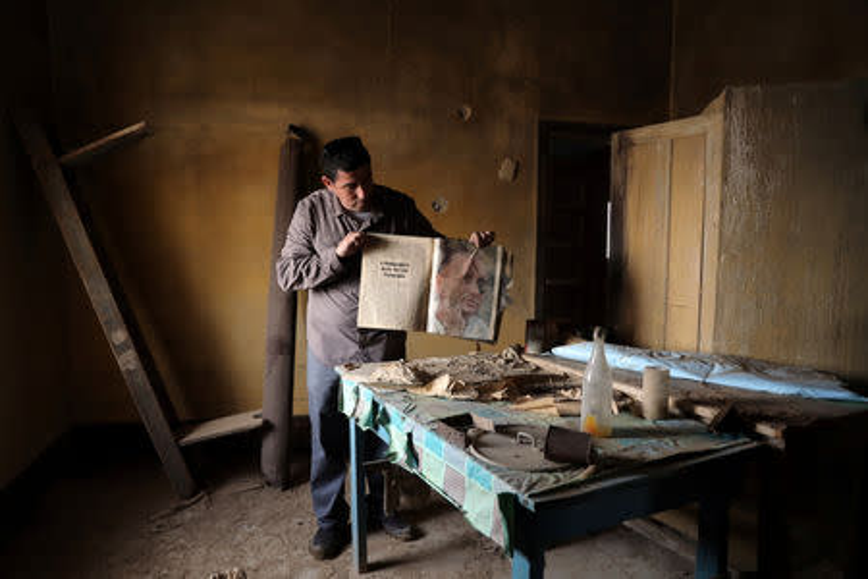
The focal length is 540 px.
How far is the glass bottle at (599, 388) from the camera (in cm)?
142.5
